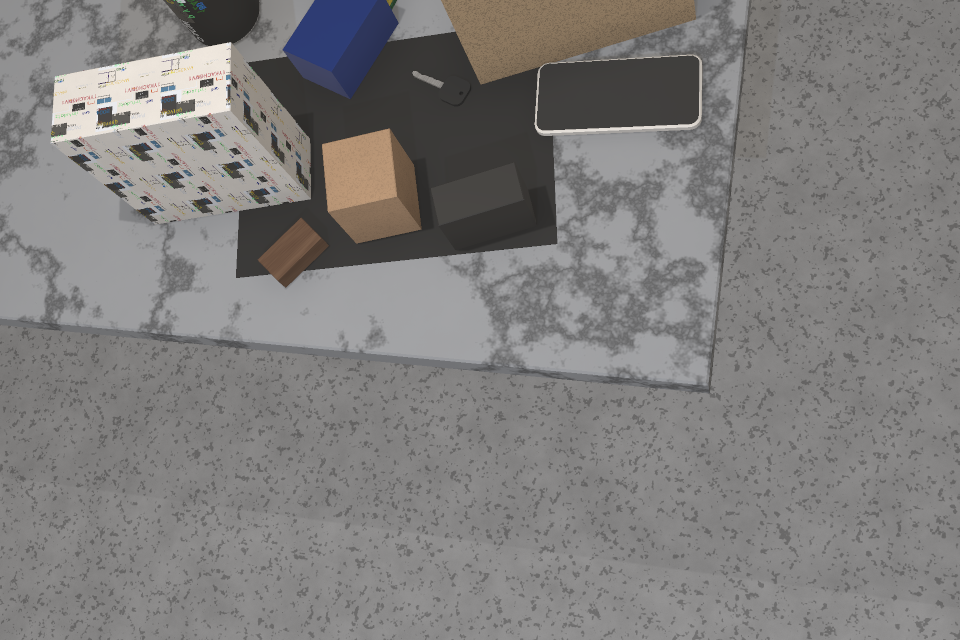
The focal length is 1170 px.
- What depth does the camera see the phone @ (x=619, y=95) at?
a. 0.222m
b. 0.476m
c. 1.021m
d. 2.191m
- c
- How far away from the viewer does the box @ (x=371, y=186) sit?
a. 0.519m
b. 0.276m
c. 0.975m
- c
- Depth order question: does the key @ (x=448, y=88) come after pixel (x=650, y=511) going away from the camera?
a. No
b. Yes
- a
